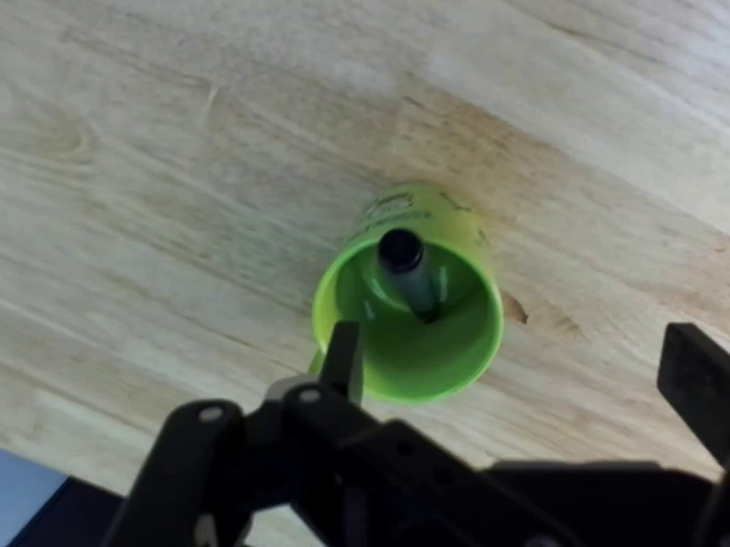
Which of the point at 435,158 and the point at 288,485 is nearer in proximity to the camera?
the point at 288,485

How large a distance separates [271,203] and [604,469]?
0.27 metres

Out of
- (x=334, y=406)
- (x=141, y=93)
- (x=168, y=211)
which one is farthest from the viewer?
(x=168, y=211)

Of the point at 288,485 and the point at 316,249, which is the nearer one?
the point at 288,485

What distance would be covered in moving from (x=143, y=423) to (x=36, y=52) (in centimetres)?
25.2

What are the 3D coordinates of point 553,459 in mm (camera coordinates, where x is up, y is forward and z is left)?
(-130, 381, -132)

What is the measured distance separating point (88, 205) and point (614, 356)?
13.42 inches

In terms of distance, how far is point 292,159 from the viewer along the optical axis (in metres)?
0.33

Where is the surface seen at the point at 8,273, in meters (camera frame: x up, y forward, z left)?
(0.000, 0.385, 0.231)

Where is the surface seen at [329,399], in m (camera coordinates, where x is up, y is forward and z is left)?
(-0.026, 0.114, 0.007)

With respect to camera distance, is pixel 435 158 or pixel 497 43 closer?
pixel 497 43

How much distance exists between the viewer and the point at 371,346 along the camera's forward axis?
0.30 m

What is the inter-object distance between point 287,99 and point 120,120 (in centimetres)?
9.9

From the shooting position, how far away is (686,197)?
0.30 meters

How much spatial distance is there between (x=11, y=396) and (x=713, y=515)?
1.547 ft

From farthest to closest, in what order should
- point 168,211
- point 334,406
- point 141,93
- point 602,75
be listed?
point 168,211
point 141,93
point 602,75
point 334,406

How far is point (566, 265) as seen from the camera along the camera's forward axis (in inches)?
12.80

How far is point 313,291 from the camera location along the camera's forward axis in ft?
1.17

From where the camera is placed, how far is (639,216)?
1.009ft

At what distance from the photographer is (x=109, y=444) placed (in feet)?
1.42

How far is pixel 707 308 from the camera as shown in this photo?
322 mm

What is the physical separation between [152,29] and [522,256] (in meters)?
0.24

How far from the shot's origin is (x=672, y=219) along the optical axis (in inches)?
12.02
